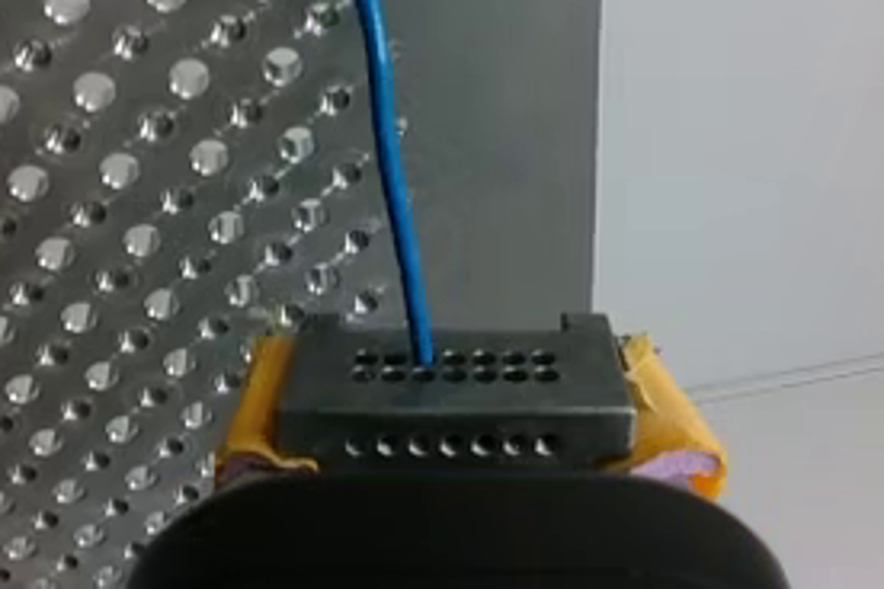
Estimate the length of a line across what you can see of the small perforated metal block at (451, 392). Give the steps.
Real size ≈ 4.1 cm
Opposite edges: (282, 394), (628, 390)
Apparent size = √((628 - 282)² + (394 - 390)²) = 346 px
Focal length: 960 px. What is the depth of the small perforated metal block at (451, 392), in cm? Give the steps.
Distance = focal length · real size / apparent size = 960 · 4.1 / 346 = 11.4 cm
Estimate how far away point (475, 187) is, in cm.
23.8
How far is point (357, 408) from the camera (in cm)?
11.0
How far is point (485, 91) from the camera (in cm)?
22.3
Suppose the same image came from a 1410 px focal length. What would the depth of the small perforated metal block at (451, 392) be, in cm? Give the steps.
Distance = focal length · real size / apparent size = 1410 · 4.1 / 346 = 16.7 cm
